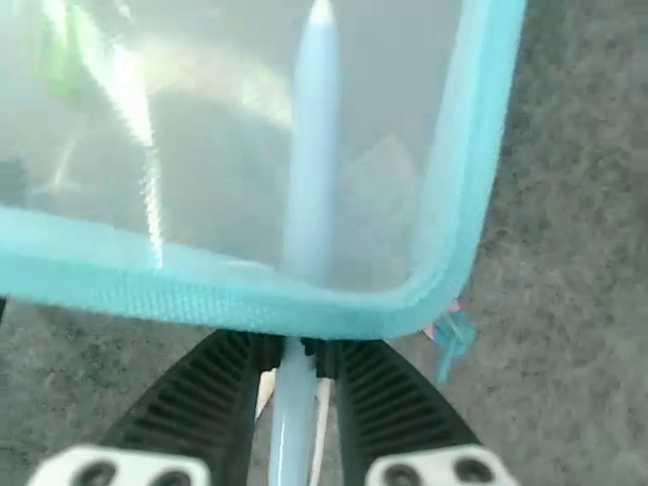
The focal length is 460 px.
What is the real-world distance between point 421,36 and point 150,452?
0.518ft

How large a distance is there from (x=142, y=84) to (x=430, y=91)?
10.6 centimetres

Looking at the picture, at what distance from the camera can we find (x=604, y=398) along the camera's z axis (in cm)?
22.3

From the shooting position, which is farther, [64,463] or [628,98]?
[628,98]

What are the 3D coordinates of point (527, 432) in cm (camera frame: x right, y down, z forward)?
(10.2, 9.6, 22.8)

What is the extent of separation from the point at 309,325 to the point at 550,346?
0.15 meters

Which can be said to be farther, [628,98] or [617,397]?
[617,397]

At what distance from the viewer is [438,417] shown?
0.09m

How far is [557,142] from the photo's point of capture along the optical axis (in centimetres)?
18.7

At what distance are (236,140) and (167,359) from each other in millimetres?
111

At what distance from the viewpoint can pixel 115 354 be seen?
0.700 ft

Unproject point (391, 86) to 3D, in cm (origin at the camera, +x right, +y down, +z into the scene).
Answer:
(2.7, -5.7, 17.2)

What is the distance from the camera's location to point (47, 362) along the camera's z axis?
21.5 centimetres

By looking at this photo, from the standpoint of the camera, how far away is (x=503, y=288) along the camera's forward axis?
206mm

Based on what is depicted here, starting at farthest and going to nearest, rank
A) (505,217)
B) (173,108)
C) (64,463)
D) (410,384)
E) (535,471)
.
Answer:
(535,471), (505,217), (173,108), (410,384), (64,463)

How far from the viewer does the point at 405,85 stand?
0.566 ft

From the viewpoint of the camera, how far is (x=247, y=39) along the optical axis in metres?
0.17
